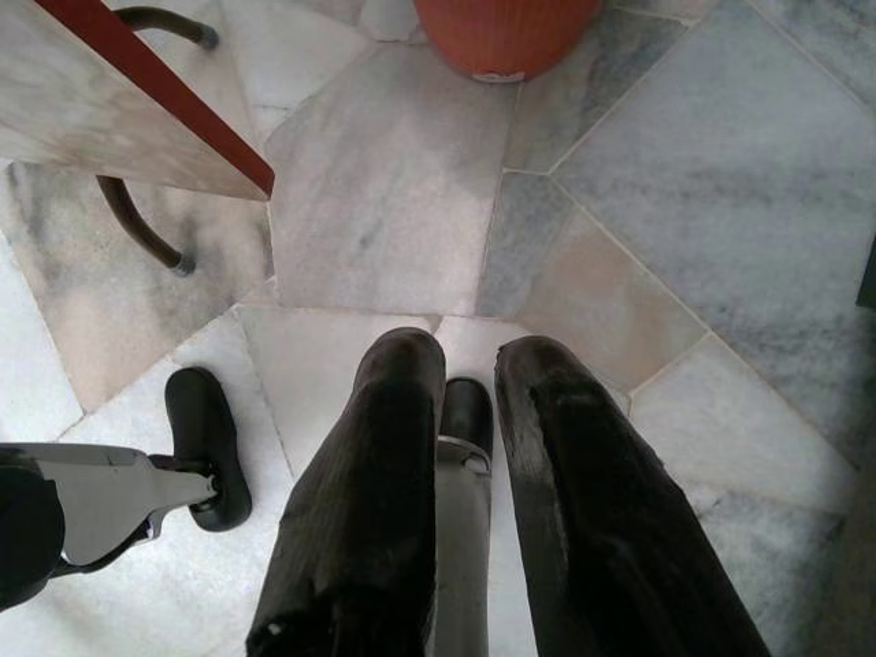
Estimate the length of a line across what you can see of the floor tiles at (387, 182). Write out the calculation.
Actual span ≈ 32.3 cm
Edge pixels: (379, 310), (397, 44)
Span in the image = sqrt((397 - 379)^2 + (310 - 44)^2) = 267 px
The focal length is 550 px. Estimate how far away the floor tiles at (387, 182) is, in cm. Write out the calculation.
Depth = focal length * actual span / span in the image = 550 * 32.3 / 267 = 66.5 cm
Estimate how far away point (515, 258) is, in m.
0.651
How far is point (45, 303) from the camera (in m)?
0.695
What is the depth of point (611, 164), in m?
0.644
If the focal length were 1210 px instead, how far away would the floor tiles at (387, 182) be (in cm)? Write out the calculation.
Depth = focal length * actual span / span in the image = 1210 * 32.3 / 267 = 146.4 cm
